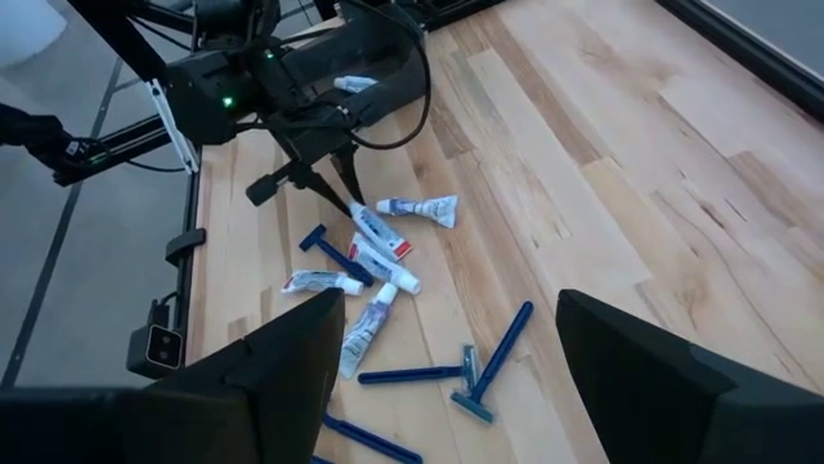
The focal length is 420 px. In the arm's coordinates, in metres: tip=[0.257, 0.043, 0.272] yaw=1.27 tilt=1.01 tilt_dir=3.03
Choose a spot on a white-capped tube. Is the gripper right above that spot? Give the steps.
White-capped tube: pixel (365, 255)
Going straight down, the gripper lands at: (524, 458)
Gap right in the picture ≈ -0.145 m
Gap up in the picture ≈ 0.204 m
Picture right, in the arm's axes = (cos(yaw), sin(yaw)) = (cos(1.27), sin(1.27)) = (0.296, 0.955)
Picture up, in the arm's axes = (-sin(yaw), cos(yaw)) = (-0.955, 0.296)
Move = gap right · picture right + gap up · picture up = -0.145 · (0.296, 0.955) + 0.204 · (-0.955, 0.296) = (-0.238, -0.078) m
Target = tip + move = (0.257, 0.043) + (-0.238, -0.078) = (0.019, -0.035) m
Length of the move = √((-0.238)² + (-0.078)²) = 0.250 m
Lined up (within 0.02 m)? 0.250 ≥ 0.02, so no
